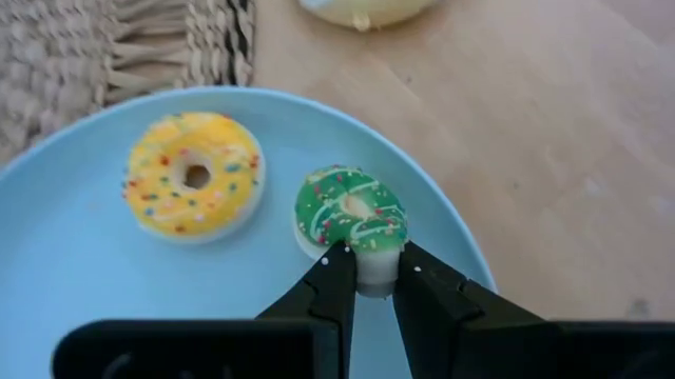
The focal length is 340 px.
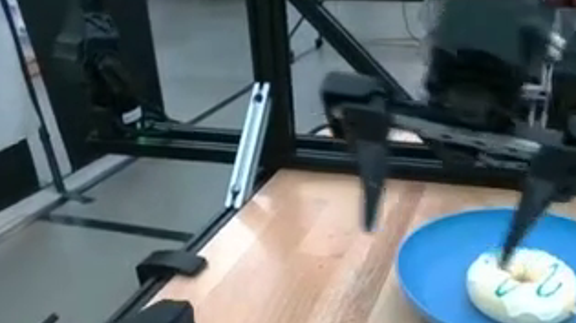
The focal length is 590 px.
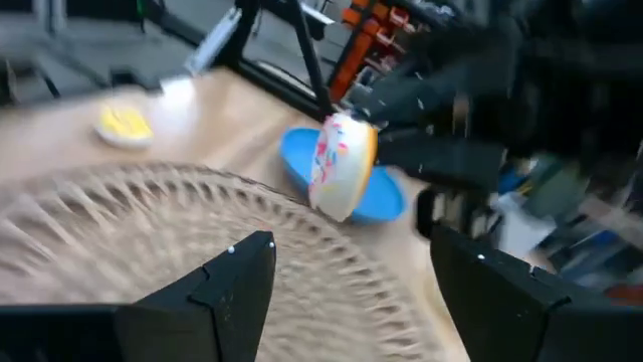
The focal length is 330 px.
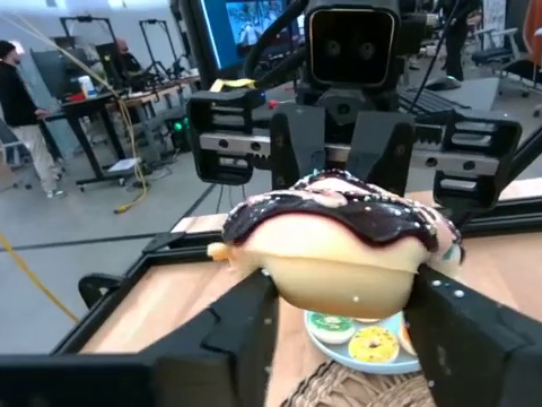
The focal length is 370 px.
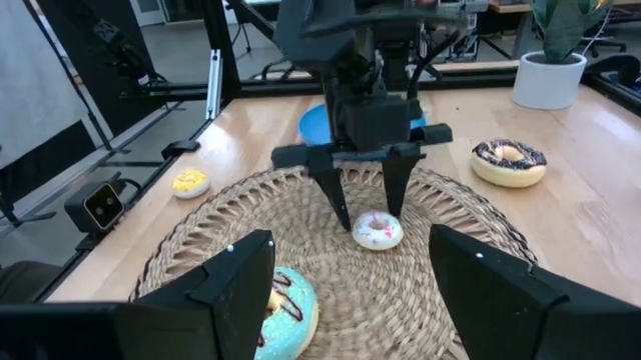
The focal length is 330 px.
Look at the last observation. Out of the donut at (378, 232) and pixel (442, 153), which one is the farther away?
Pixel (442, 153).
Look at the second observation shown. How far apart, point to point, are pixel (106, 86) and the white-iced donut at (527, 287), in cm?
58.1 centimetres.
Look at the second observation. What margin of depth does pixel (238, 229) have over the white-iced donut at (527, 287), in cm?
19.5 centimetres.
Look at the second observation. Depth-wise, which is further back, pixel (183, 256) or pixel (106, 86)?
Pixel (106, 86).
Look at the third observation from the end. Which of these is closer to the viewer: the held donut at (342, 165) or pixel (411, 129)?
The held donut at (342, 165).
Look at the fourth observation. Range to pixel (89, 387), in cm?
3.7 centimetres.
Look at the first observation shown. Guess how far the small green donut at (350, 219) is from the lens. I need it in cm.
10.0 centimetres.
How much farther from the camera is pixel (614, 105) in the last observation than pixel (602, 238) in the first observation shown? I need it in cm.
42.3 centimetres.
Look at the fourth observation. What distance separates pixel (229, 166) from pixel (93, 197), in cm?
418.1 centimetres.
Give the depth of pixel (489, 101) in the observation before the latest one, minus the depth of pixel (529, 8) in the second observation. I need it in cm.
57.4 centimetres.
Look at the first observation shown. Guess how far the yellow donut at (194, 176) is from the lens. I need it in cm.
11.7 centimetres.
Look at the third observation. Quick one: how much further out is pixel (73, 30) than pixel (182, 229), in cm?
206.5 centimetres.
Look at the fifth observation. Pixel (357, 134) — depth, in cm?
25.8 centimetres.
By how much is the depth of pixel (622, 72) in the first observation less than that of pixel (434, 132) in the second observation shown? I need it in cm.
21.7 centimetres.
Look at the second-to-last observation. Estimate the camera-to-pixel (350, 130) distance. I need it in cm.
20.4 centimetres.
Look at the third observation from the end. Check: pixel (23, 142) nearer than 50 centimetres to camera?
Yes.
